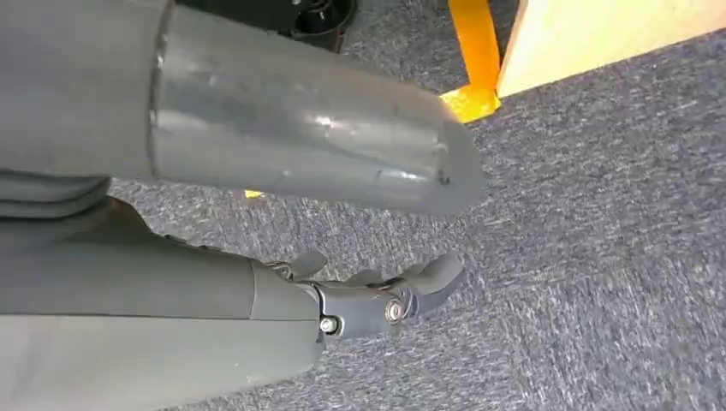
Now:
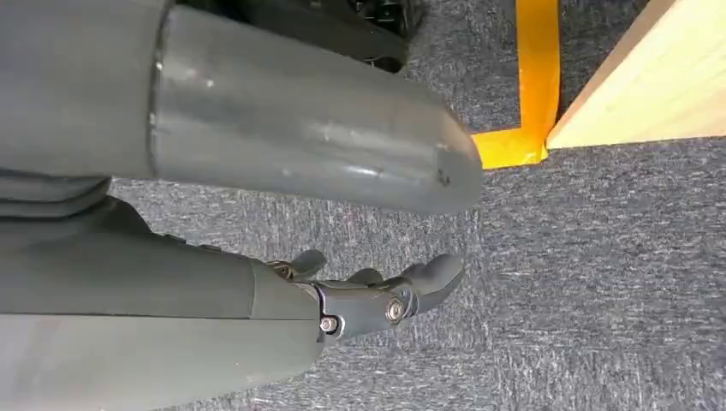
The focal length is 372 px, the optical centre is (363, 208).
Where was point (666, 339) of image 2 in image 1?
[646, 248]
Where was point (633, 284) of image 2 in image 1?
[605, 205]
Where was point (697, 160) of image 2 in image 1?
[632, 79]
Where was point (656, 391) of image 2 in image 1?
[649, 299]
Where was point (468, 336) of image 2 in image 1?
[467, 293]
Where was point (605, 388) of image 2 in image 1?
[604, 309]
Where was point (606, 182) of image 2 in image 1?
[559, 116]
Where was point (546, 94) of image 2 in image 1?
[487, 50]
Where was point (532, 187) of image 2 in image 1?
[493, 137]
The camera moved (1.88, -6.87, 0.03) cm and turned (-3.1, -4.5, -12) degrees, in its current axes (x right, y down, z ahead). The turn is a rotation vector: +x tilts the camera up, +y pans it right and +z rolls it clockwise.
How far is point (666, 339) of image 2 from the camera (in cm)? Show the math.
Match in image 1: (646, 248)
Lens distortion: small
Without the rotation = (646, 248) rotated by (3.1, 4.5, 12) degrees = (678, 294)
Parallax in y = 294 - 339 = -45 px
Pixels from centre = 294 - 208 = 86 px
Depth = (focal length * move down - pixels from centre * move ahead) / parallax = (372 * (-6.87) - 86 * 0.03) / (-45) = (-2555.64 - 2.58) / (-45) = -2558.22 / (-45) = 56.8 cm
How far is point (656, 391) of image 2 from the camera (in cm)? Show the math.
Match in image 1: (649, 299)
Lens distortion: small
Without the rotation = (649, 299) rotated by (3.1, 4.5, 12) degrees = (668, 346)
Parallax in y = 346 - 391 = -45 px
Pixels from centre = 346 - 208 = 138 px
Depth = (focal length * move down - pixels from centre * move ahead) / parallax = (372 * (-6.87) - 138 * 0.03) / (-45) = (-2555.64 - 4.14) / (-45) = -2559.78 / (-45) = 56.9 cm
